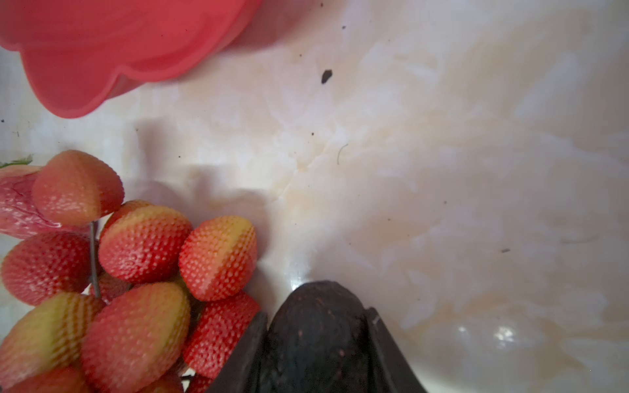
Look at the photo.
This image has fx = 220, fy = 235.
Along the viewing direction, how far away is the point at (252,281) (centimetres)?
13.2
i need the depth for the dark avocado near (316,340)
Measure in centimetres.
7.6
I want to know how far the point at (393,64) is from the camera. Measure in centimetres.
9.9
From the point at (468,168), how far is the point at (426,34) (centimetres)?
5.6
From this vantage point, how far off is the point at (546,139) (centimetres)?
8.2
